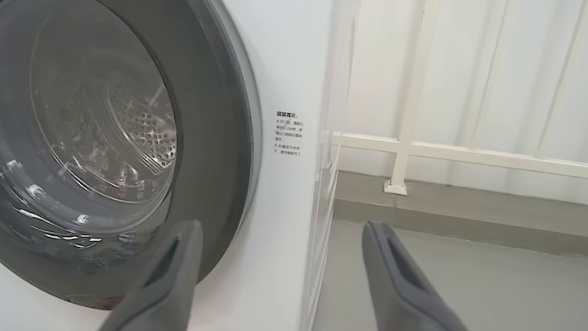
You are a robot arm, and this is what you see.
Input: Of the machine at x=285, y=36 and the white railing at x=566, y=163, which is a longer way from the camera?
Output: white railing
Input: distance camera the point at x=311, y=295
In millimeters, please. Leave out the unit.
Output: 607
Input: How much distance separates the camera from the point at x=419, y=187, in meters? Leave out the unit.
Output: 1.377
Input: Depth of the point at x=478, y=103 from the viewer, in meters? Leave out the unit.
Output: 1.259
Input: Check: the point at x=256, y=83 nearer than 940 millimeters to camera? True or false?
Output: true
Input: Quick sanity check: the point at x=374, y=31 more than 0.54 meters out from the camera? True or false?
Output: true
